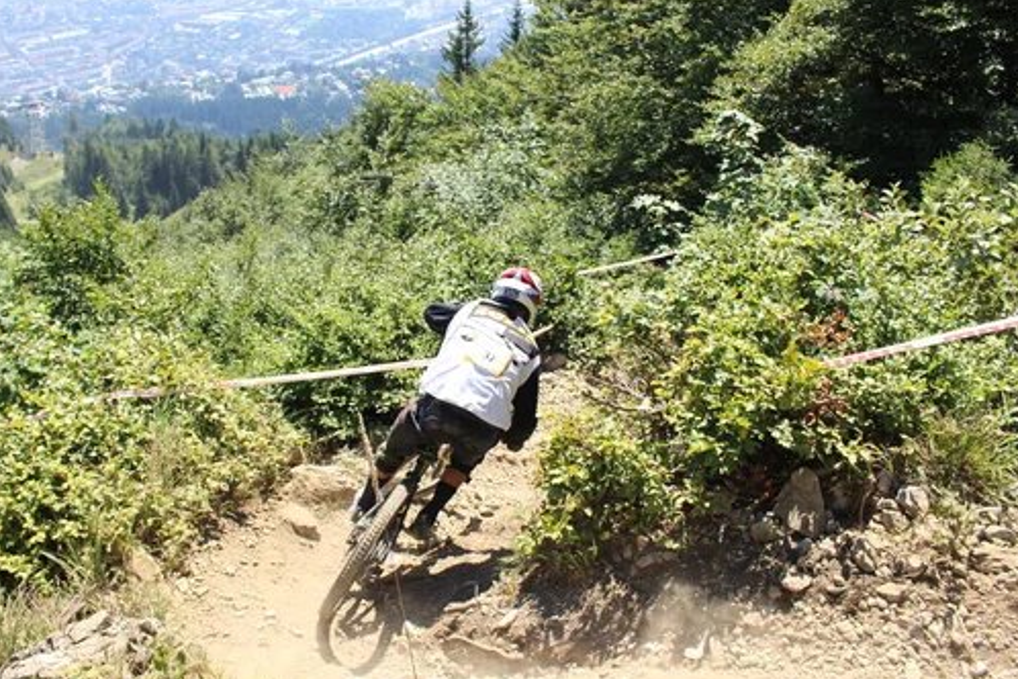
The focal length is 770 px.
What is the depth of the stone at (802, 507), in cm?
424.6
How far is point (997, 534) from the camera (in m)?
3.855
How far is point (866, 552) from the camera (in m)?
3.970
